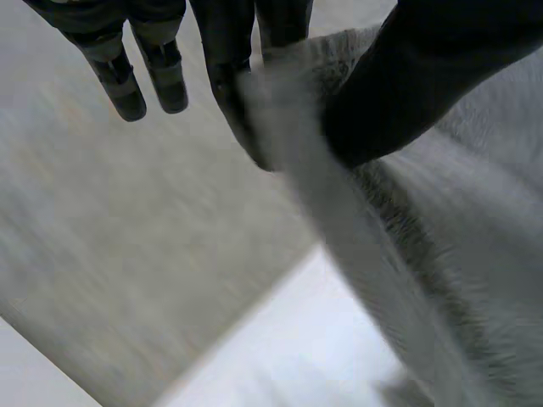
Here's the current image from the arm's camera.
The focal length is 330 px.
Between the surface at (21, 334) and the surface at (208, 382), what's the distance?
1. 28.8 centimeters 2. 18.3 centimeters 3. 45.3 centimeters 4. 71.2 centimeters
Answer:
1
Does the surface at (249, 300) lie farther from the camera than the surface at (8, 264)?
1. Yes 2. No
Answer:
1
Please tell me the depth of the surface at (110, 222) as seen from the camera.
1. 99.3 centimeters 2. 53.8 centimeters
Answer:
2
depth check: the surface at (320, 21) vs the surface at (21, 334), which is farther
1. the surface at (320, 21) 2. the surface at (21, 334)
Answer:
1
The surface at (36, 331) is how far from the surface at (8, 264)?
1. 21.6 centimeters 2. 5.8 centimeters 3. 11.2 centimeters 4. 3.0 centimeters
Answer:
3
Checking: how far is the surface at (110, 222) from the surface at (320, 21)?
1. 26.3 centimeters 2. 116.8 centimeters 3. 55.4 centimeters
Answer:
3
